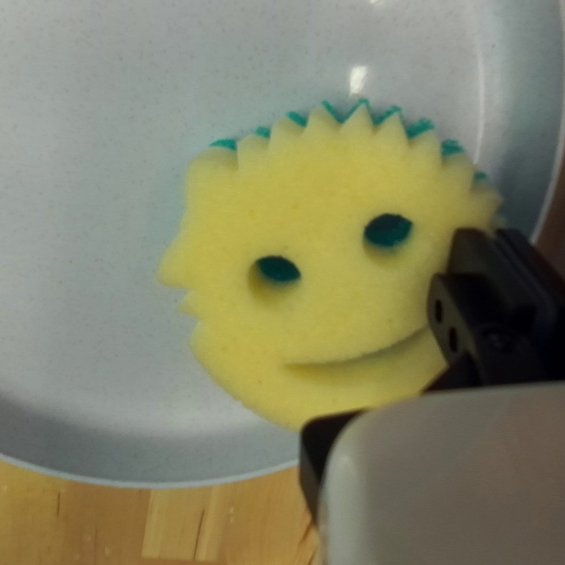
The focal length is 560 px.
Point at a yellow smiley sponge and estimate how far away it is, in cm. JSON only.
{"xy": [330, 201], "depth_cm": 15.1}
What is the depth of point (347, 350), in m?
0.167
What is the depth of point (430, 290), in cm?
15.1
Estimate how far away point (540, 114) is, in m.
0.176
